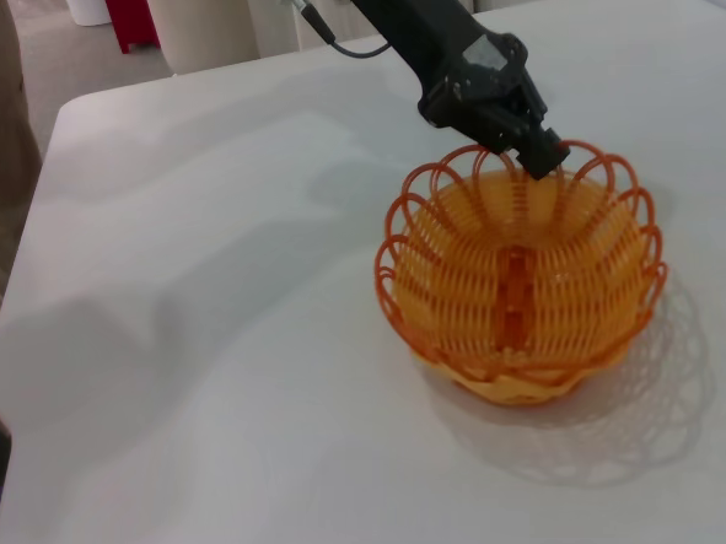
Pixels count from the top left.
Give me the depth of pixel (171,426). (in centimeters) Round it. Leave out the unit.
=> 33
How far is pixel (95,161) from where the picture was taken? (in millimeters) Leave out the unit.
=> 563
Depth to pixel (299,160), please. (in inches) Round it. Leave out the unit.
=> 20
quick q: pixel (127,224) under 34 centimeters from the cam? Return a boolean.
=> false
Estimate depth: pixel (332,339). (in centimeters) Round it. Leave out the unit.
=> 36
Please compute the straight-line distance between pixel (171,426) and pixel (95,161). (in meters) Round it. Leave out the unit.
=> 0.30
